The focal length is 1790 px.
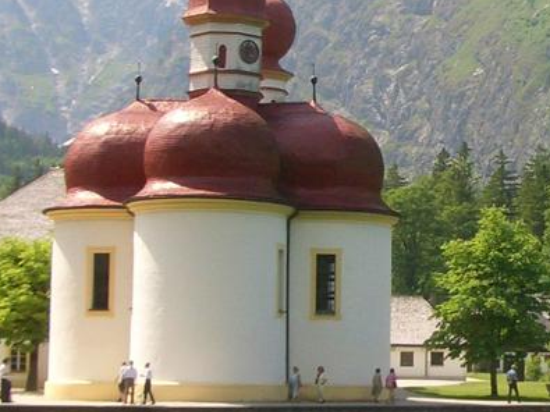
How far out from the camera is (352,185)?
224 ft

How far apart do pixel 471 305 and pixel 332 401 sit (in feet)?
38.6

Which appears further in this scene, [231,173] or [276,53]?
[276,53]

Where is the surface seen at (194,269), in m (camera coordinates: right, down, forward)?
(-2.84, 2.23, 62.83)

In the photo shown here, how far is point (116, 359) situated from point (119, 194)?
6.28m

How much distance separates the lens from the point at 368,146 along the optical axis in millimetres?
68891

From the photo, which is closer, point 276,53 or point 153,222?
point 153,222

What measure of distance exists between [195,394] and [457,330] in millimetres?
17899

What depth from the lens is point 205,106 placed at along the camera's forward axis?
212 feet

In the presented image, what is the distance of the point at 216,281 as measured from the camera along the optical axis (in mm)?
62867

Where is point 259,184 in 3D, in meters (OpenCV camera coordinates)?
(-0.55, -0.77, 63.99)

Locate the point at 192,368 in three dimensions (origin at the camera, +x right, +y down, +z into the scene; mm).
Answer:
(-2878, 5681, 62609)

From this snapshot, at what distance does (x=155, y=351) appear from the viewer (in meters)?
63.0

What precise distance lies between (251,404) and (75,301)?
9.63 meters

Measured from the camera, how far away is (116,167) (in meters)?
67.9

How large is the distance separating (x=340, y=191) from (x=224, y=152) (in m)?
6.40

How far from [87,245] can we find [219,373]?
821 centimetres

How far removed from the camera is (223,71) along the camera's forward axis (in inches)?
2779

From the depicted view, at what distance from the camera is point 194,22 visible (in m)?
71.3

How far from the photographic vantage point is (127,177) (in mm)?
67773
